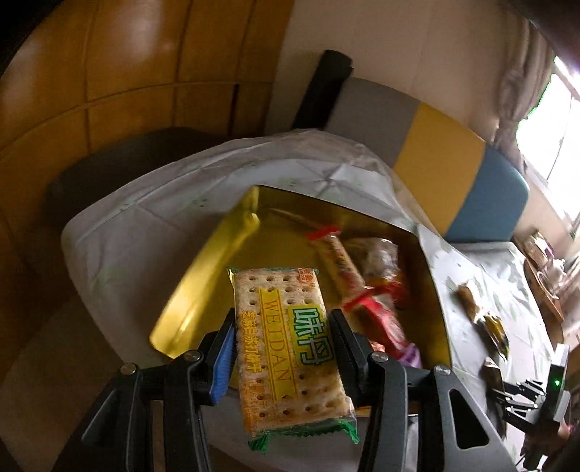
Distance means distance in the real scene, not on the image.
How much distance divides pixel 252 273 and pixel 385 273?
0.203m

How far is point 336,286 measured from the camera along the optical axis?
267 mm

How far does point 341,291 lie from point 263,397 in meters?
0.190

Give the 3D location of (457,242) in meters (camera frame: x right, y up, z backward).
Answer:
(0.828, 0.053, -0.837)

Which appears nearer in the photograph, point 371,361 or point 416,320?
point 371,361

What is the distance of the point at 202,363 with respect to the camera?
0.241 feet

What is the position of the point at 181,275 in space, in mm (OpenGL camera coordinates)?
(-122, -25, -243)

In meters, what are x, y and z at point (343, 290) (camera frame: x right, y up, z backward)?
(0.069, -0.043, -0.252)

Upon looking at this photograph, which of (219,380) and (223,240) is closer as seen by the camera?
(219,380)

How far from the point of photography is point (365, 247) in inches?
11.36

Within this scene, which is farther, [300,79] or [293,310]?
[300,79]

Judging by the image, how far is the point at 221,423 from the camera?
143 millimetres

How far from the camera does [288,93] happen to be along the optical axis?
1.136m

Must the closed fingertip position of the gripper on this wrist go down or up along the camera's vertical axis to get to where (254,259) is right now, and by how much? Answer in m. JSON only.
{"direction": "up", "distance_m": 0.027}

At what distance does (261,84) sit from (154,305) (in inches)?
52.78

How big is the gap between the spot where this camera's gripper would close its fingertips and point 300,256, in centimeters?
17.4

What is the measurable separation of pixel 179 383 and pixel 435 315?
26.8cm

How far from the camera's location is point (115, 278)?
213mm

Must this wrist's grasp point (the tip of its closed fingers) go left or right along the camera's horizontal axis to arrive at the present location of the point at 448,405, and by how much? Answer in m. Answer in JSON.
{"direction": "right", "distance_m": 0.053}

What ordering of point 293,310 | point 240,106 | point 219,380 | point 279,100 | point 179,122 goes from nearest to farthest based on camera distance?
point 219,380 → point 293,310 → point 179,122 → point 240,106 → point 279,100

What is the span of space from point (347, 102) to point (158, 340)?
111.0 centimetres

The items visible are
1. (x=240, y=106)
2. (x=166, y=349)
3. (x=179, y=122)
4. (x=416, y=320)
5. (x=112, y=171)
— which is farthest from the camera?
(x=240, y=106)

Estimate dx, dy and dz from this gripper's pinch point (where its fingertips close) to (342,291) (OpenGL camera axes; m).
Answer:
(0.068, -0.009, -0.122)

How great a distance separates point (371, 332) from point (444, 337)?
8.8cm

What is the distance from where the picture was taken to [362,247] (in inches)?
11.48

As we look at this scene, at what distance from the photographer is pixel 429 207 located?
0.847 m

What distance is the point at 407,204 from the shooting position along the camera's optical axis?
832mm
